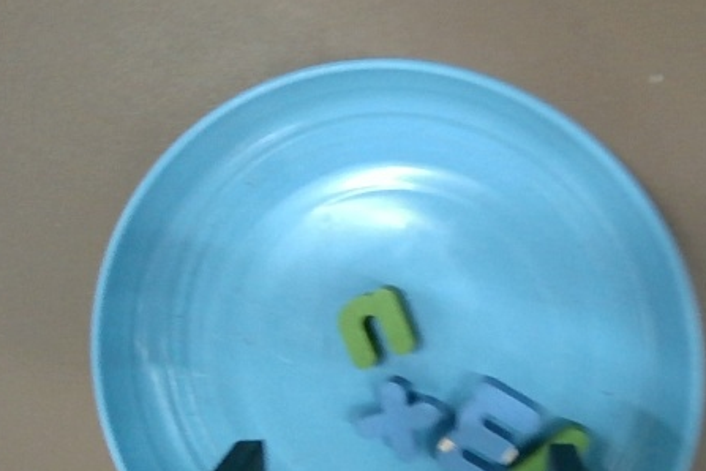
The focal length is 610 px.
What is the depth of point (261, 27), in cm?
21.3
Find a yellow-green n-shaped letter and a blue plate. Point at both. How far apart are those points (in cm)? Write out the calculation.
Yellow-green n-shaped letter: at (379, 323), depth ≈ 21.4 cm
Blue plate: at (218, 220), depth ≈ 20.8 cm
Difference across the image ≈ 6.5 cm
Depth difference = 21.4 - 20.8 = 0.6 cm
Straight-line distance = √(difference across the image² + depth difference²) = √(6.5² + 0.6²) = 6.5 cm
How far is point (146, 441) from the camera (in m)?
0.215
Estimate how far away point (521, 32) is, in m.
0.204
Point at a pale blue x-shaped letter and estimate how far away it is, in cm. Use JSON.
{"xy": [401, 418], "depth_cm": 21.3}
